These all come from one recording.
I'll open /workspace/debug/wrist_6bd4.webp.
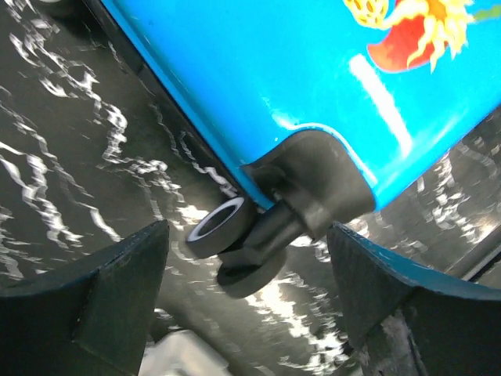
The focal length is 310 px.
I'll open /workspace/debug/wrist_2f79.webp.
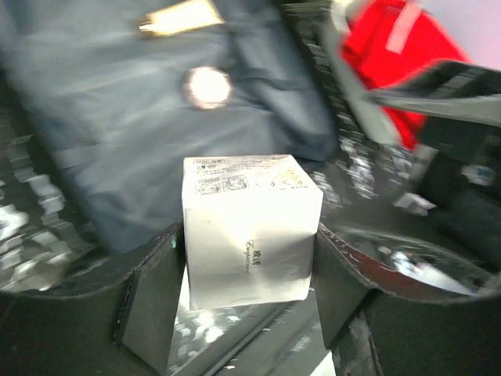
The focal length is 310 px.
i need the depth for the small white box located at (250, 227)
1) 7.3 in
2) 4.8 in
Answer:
2)
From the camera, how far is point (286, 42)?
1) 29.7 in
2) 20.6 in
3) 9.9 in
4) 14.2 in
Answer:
2)
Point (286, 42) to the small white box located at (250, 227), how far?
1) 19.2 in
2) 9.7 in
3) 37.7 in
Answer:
1)
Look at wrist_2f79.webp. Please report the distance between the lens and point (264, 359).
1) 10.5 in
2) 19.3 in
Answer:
2)
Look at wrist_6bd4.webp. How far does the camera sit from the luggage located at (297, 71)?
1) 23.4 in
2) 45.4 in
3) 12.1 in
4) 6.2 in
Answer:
4)
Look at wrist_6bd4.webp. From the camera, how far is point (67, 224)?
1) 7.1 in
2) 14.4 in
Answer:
2)
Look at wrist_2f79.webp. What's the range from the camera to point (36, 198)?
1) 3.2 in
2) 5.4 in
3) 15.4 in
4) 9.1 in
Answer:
3)
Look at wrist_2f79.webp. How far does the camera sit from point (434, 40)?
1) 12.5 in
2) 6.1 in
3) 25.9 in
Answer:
3)
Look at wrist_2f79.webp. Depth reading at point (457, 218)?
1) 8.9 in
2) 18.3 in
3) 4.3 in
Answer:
1)
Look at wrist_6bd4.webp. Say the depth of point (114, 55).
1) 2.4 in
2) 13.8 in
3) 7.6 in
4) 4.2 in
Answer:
2)
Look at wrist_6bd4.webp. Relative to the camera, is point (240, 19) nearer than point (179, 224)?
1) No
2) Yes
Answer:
2)
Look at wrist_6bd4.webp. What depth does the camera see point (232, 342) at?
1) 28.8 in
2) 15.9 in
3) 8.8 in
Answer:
2)
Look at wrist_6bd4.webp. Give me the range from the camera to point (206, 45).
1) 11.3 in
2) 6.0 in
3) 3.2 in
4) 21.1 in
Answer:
2)
